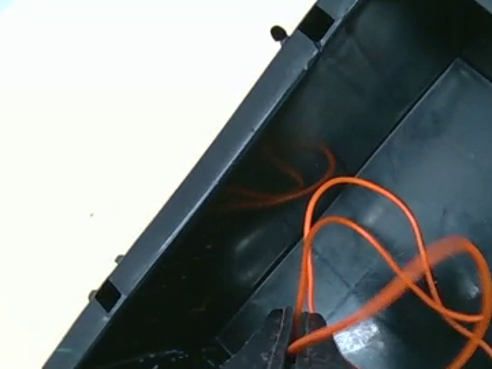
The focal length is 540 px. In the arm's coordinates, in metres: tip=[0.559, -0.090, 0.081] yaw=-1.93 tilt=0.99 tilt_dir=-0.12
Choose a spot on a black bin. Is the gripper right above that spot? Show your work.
Black bin: pixel (443, 77)
Where the gripper would land: (351, 313)
Offset right in the picture: about 0.037 m
Offset up in the picture: about 0.083 m
Picture right, in the arm's axes = (cos(yaw), sin(yaw)) = (cos(-1.93), sin(-1.93)) = (-0.352, -0.936)
Picture up, in the arm's axes = (-sin(yaw), cos(yaw)) = (0.936, -0.352)
Move = offset right * picture right + offset up * picture up = 0.037 * (-0.352, -0.936) + 0.083 * (0.936, -0.352) = (0.065, -0.064) m
Goal = tip + move = (0.559, -0.090) + (0.065, -0.064) = (0.624, -0.154) m
Distance to move = sqrt(0.065^2 + (-0.064)^2) = 0.091 m
Lined up (within 0.02 m)? 0.091 >= 0.02, so no
